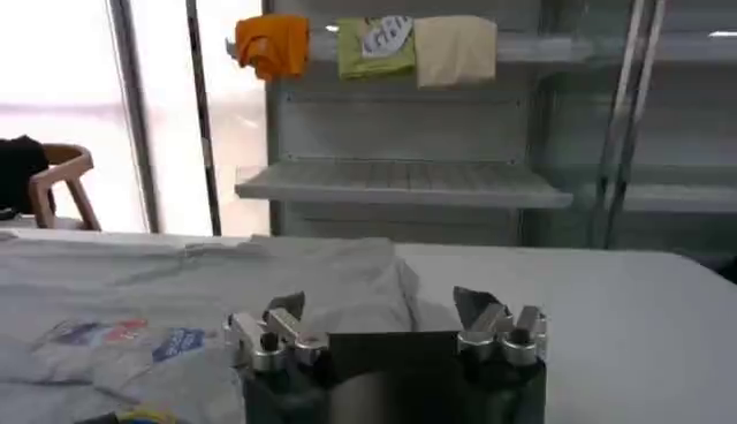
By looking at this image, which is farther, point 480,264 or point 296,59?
point 296,59

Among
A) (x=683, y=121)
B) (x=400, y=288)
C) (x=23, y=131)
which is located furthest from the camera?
(x=23, y=131)

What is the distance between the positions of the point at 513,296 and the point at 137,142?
71.48 inches

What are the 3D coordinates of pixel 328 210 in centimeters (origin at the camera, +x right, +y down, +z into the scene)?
(-16.4, -3.4, 141.3)

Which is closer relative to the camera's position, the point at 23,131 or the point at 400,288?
the point at 400,288

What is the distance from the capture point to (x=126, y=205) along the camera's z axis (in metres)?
1.811

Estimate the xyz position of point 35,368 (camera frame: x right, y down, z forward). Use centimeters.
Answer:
(-24.1, 10.6, 27.0)

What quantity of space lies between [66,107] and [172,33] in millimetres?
640

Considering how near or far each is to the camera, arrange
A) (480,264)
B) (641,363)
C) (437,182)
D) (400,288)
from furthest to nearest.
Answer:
(437,182), (480,264), (400,288), (641,363)

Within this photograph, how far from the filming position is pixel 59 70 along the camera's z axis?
1.655m

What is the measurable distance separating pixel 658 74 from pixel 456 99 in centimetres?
63.1

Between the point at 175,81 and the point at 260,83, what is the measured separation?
39.1cm

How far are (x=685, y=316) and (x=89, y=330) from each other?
1.711 feet

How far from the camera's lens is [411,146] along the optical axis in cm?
135.5

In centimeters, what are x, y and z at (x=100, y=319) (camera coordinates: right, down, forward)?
(-23.7, 8.7, 32.8)

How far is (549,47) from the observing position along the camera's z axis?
916 millimetres

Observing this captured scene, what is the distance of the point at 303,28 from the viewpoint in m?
0.935

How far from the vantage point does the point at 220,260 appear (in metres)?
0.447

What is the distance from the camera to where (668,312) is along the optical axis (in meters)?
0.348

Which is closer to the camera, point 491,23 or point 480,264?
point 480,264

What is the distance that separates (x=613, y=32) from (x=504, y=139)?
0.505m

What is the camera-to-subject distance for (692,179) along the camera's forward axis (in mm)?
1179

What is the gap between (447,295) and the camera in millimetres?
376
